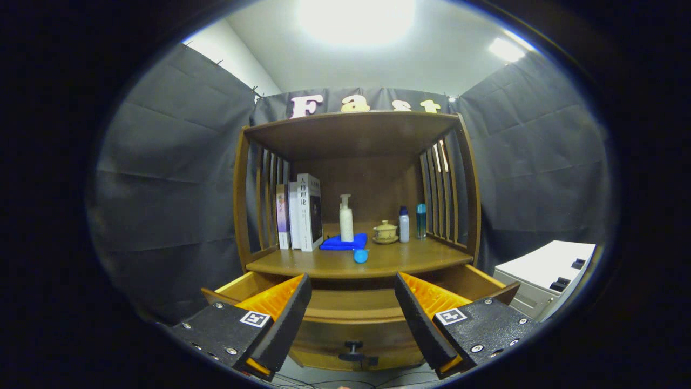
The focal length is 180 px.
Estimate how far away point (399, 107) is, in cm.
109.7
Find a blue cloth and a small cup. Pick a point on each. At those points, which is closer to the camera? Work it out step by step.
Blue cloth: pixel (332, 243), depth ~ 54.0 cm
Small cup: pixel (360, 253), depth ~ 40.0 cm
Depths: 40.0 < 54.0
Answer: small cup
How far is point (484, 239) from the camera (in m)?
0.950
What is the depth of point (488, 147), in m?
0.905
